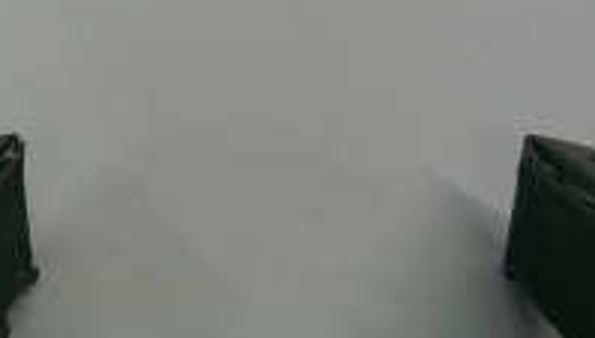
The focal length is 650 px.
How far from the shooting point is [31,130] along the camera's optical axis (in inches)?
4.36

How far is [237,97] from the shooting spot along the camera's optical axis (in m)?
0.12

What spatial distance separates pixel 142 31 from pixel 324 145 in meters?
0.04

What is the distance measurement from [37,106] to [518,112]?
8.8 cm

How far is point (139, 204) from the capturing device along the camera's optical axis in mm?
107

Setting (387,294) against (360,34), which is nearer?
(387,294)

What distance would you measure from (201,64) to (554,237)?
0.07 m

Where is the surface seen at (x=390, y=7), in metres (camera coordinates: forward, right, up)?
(0.132, 0.018, 0.033)

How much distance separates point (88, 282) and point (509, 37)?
92 millimetres

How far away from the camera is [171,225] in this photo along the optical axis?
4.17 inches

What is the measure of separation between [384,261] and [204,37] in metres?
0.05

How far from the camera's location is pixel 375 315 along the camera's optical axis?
0.10 m

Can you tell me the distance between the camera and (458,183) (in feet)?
0.38

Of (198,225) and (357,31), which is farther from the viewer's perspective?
(357,31)

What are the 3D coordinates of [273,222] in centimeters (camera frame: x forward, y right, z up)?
(10.9, -0.4, -0.9)

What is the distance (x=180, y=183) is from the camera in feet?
0.36

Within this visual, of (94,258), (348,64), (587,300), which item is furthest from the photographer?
(348,64)

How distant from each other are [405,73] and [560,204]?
4.9 cm

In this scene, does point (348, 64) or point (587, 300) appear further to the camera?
point (348, 64)

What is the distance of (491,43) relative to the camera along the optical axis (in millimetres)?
131

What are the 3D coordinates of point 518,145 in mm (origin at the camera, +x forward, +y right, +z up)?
(121, 39, 4)

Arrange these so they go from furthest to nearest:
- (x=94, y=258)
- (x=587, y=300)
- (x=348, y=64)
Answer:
(x=348, y=64) > (x=94, y=258) > (x=587, y=300)

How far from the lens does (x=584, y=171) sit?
8.2cm
